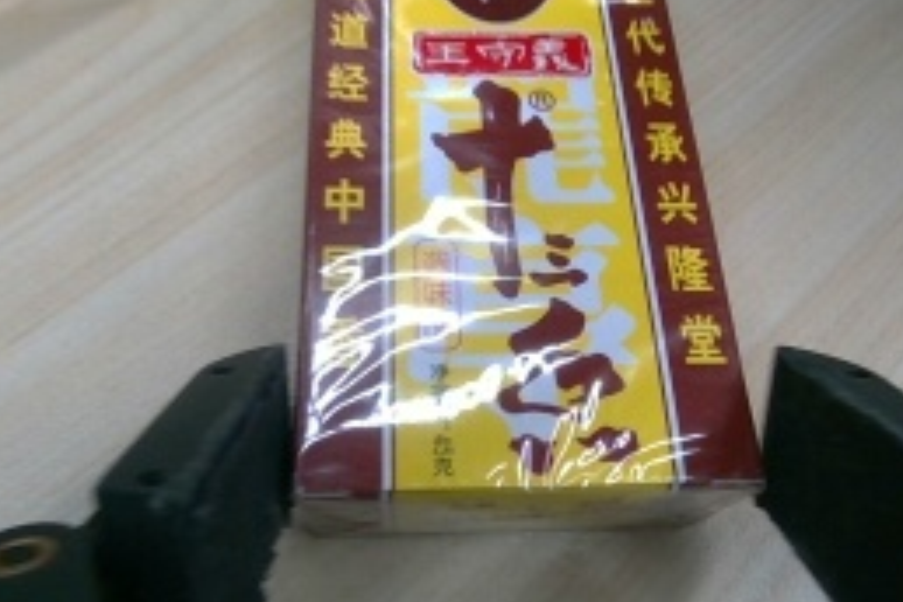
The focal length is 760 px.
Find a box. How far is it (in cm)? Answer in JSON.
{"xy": [519, 386], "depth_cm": 8.4}
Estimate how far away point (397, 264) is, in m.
0.089
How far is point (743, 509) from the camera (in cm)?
11.6
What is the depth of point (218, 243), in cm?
12.9
